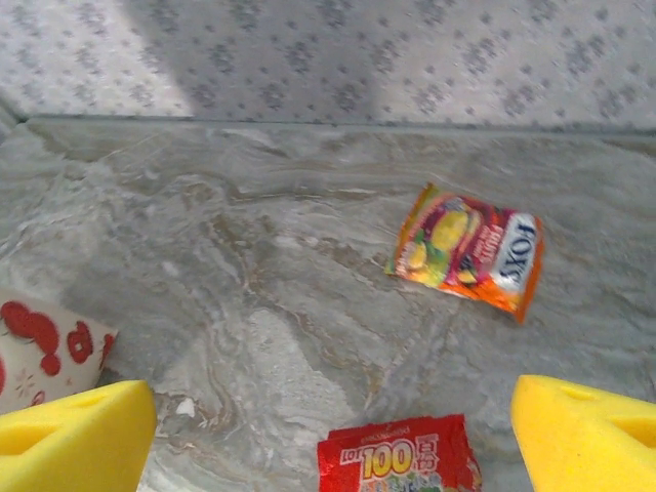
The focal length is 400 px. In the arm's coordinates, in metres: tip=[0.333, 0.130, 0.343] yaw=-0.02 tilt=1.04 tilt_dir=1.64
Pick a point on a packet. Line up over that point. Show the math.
Packet: at (463, 246)
Where the gripper would land: (387, 477)
Offset right in the picture ≈ 0.100 m
Offset up in the picture ≈ 0.214 m
Picture right, in the arm's axes = (cos(yaw), sin(yaw)) = (cos(-0.02), sin(-0.02)) = (1.000, -0.020)
Picture up, in the arm's axes = (-sin(yaw), cos(yaw)) = (0.020, 1.000)
Move = offset right × picture right + offset up × picture up = 0.100 × (1.000, -0.020) + 0.214 × (0.020, 1.000) = (0.104, 0.212) m
Target = tip + move = (0.333, 0.130) + (0.104, 0.212) = (0.437, 0.342) m
Distance to move = √(0.104² + 0.212²) = 0.236 m
Lined up before moving (within 0.02 m)? 0.236 ≥ 0.02, so no
